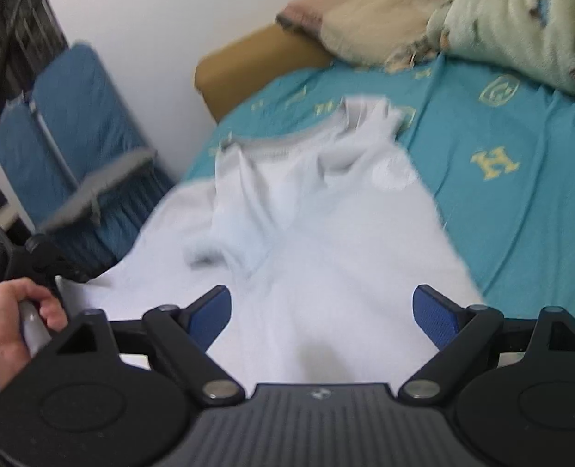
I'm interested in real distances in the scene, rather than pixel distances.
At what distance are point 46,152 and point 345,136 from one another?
1349 mm

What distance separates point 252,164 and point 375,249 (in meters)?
0.266

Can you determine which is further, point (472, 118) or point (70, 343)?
point (472, 118)

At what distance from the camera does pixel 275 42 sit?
0.850 metres

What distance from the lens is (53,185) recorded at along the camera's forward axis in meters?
1.210

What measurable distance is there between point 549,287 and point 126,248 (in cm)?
97.7

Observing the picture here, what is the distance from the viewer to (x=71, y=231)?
2.888ft

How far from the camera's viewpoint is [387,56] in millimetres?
633

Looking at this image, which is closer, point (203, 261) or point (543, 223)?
point (543, 223)

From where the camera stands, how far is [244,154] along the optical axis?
477 mm

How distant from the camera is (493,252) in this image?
0.662 feet

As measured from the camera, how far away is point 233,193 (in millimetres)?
431

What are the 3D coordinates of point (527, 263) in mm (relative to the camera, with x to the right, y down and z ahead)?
(153, 23, 182)

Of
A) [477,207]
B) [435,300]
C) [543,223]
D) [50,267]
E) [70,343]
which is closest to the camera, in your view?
[70,343]

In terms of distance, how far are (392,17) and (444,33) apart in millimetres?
174

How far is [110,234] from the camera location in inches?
35.09

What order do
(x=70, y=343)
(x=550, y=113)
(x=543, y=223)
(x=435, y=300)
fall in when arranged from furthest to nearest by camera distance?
1. (x=550, y=113)
2. (x=543, y=223)
3. (x=435, y=300)
4. (x=70, y=343)

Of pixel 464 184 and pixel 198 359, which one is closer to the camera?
pixel 198 359

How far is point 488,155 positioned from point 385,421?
315mm

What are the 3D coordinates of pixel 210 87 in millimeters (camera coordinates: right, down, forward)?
(-235, -423, 935)

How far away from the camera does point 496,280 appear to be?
18.5 centimetres

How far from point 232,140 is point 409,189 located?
29.0 centimetres

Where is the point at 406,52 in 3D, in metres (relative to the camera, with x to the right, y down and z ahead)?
(0.242, -0.377, 0.614)
